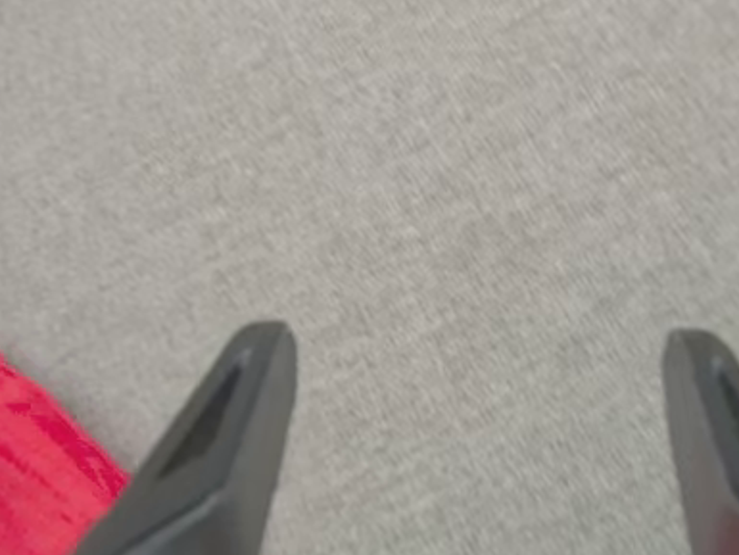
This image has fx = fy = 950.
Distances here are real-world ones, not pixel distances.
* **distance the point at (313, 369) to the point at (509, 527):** 0.052 m
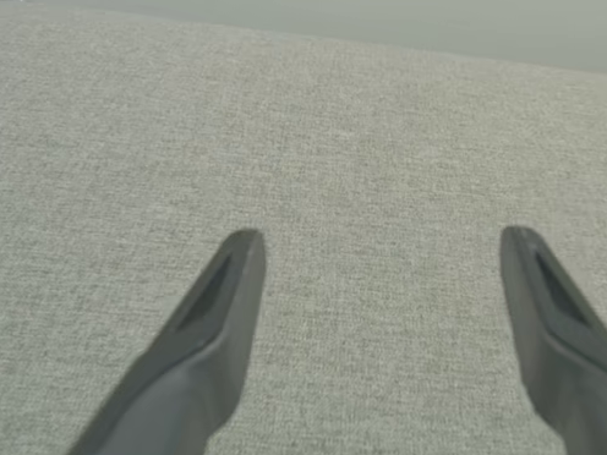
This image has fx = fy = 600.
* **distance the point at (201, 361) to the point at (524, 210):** 0.200 m
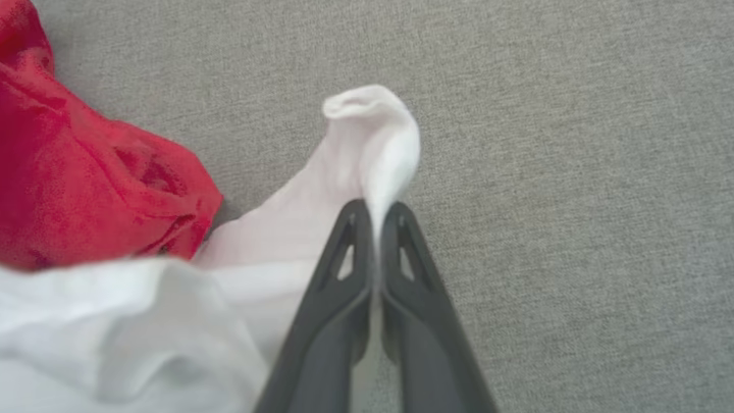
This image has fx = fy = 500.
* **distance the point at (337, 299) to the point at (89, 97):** 0.233 m
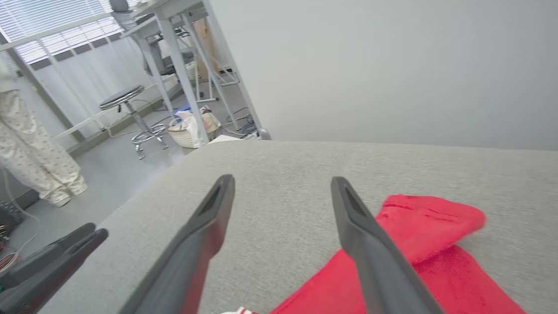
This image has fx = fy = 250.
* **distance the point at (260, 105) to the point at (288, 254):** 0.631 m
